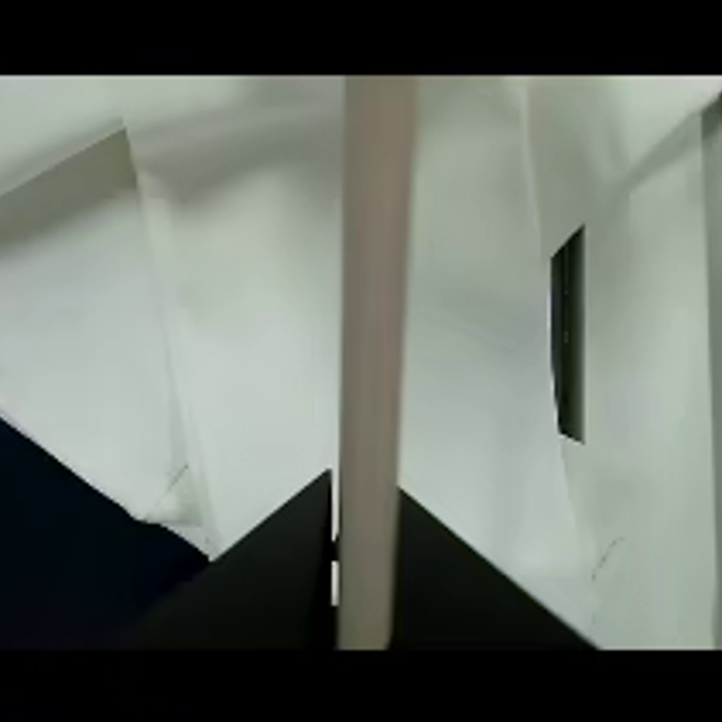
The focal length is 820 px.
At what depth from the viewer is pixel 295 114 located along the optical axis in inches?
13.95

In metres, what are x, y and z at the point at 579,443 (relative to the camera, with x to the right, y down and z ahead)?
(0.092, 0.035, 0.348)

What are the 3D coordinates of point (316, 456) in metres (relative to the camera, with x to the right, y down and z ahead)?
(-0.018, 0.038, 0.323)

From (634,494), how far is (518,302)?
0.09m

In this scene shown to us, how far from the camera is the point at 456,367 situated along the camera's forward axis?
1.123 feet

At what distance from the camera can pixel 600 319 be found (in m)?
0.36

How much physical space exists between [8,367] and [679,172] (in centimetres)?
30.3

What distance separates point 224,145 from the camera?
1.134ft

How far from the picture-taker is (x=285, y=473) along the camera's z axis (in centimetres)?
31.9

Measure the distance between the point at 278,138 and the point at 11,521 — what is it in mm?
188

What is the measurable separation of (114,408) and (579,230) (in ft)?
0.70

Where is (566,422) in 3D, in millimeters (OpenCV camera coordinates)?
(86, 26, 349)

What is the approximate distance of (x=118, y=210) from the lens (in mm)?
331

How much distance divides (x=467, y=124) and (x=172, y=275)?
0.475 ft

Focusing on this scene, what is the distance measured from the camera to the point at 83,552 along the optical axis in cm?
30.1

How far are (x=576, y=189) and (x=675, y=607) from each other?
0.18 m

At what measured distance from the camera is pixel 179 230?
33.4cm

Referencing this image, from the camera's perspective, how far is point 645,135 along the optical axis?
37.4 cm
